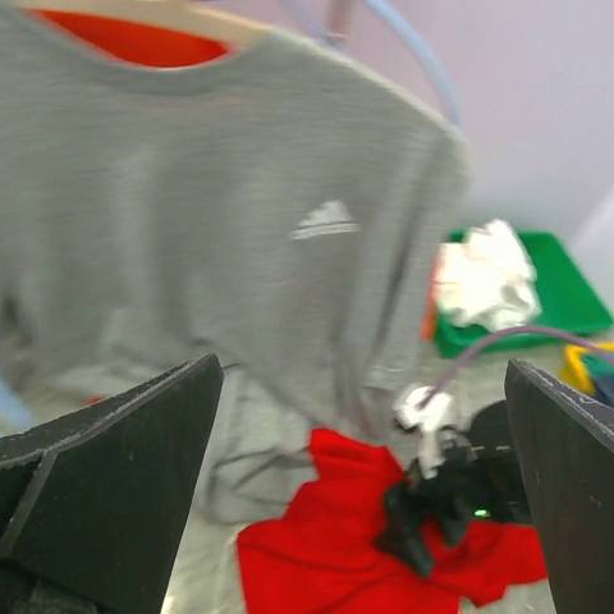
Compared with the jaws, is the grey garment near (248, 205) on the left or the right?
Left

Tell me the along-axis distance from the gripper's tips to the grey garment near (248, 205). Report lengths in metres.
Approx. 0.236 m

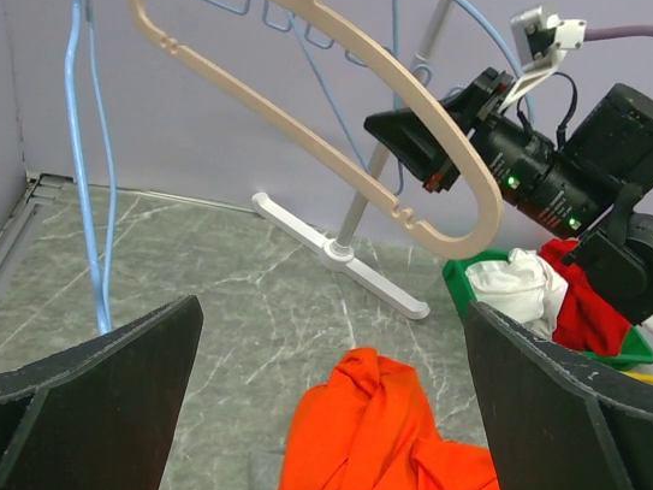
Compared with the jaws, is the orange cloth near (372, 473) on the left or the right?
Right

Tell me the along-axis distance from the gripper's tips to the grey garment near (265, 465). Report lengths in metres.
Approx. 0.071 m

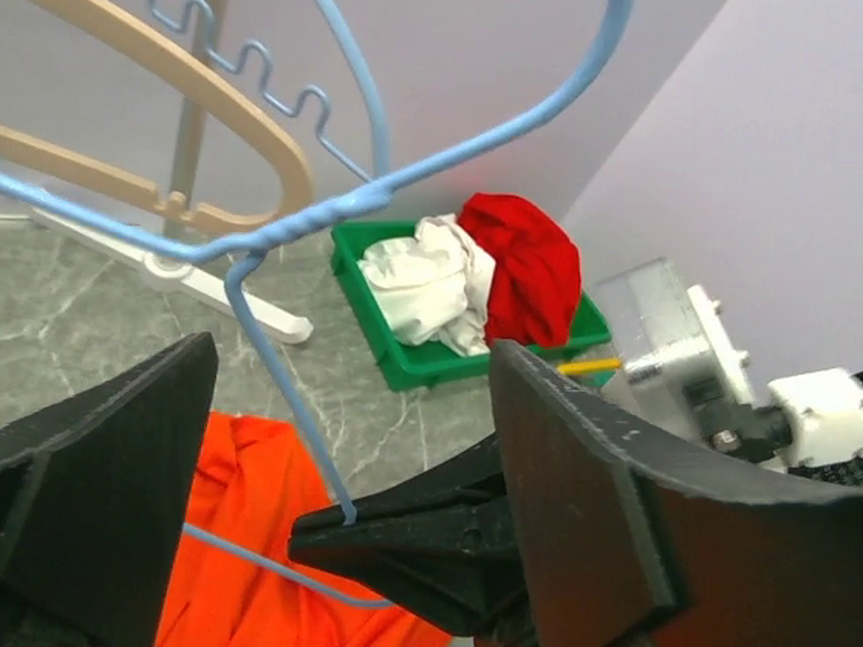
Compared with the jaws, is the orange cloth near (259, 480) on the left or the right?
Left

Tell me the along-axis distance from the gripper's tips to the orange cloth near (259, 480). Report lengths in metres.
Approx. 0.116 m

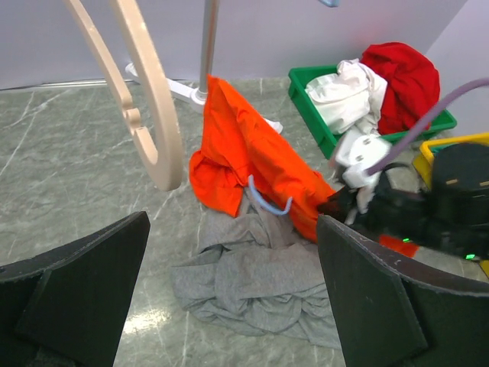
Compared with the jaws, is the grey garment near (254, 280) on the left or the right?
Right

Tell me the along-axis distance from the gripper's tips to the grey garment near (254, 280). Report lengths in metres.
Approx. 0.083 m

